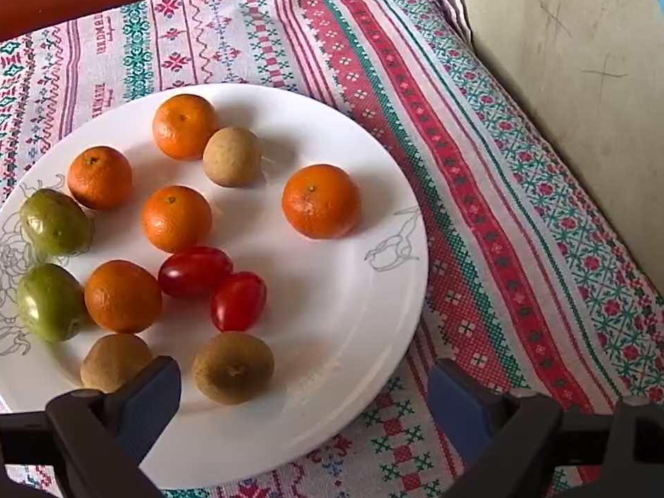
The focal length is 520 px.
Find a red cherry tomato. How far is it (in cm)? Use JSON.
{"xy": [241, 296], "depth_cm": 19.9}
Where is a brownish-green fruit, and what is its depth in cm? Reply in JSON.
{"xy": [234, 368], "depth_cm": 17.3}
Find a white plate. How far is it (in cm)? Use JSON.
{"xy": [338, 322], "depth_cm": 20.4}
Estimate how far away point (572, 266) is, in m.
0.208
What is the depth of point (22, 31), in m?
0.329
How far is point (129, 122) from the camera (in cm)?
26.6
